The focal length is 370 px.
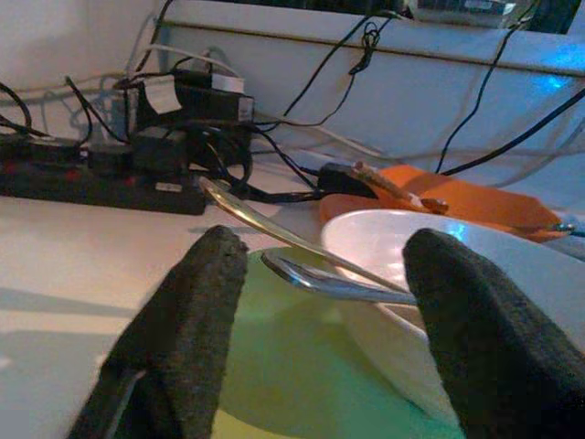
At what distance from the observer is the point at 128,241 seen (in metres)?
0.30

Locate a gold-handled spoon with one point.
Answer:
[274, 234]

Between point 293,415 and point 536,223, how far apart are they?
326mm

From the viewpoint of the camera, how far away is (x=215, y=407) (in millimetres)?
73

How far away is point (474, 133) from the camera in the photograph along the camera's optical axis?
475 millimetres

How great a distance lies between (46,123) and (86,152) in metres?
0.18

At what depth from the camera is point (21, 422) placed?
0.499 ft

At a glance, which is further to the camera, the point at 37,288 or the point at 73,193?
the point at 73,193

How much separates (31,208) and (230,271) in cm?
33.7

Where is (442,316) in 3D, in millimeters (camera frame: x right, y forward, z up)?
(33, 81, -21)

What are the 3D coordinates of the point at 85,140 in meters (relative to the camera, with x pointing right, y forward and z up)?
(-0.304, 0.544, 0.117)

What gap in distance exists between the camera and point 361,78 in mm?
520

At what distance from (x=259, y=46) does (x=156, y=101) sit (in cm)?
18.6

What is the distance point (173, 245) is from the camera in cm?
31.2

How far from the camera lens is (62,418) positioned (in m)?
0.16

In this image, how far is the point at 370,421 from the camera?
0.16 meters

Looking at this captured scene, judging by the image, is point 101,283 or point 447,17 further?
point 447,17
